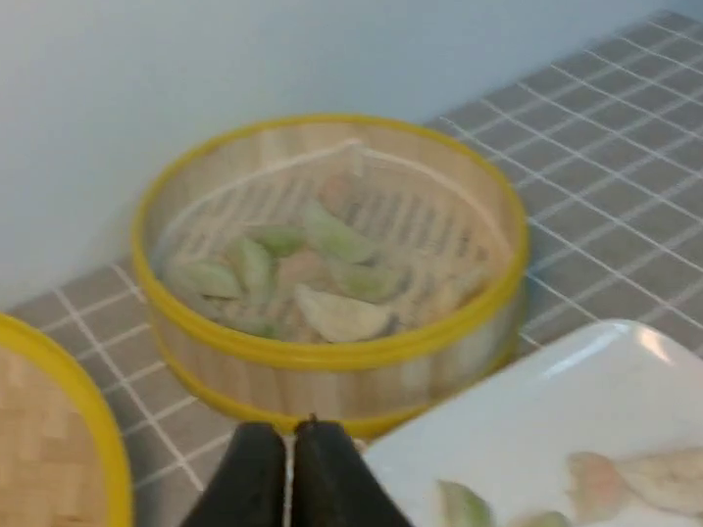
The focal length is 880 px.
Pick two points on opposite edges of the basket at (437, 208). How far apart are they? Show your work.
Real span ≈ 24.0 cm
Edge pixels: (132, 258), (522, 289)
Span in pixels = sqrt((522 - 132)^2 + (289 - 258)^2) = 391 px
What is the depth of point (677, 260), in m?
0.632
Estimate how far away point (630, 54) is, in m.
0.868
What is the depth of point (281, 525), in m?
0.093
